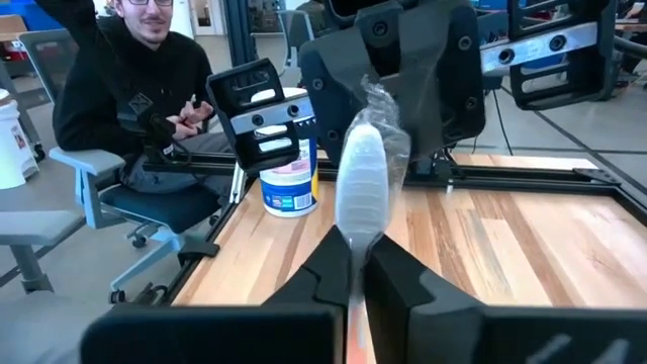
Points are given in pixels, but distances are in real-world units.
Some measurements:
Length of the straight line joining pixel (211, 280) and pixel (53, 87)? Around 1.158 m.
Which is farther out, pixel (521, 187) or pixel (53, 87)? That would be pixel (53, 87).
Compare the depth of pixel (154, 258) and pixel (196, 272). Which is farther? Pixel (154, 258), by depth.
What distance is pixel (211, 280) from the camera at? It's about 0.470 m away.
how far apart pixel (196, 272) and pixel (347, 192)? Estimated: 0.462 m.
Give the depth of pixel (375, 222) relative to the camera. Close to 0.088 m.
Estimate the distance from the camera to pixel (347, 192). It's about 0.087 m away.
